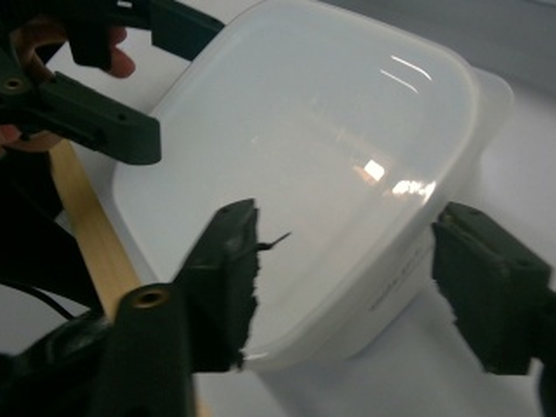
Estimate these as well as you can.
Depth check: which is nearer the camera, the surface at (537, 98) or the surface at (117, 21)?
surface at (537, 98)

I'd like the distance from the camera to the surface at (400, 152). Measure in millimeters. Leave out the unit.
102

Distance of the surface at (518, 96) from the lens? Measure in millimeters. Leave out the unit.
153

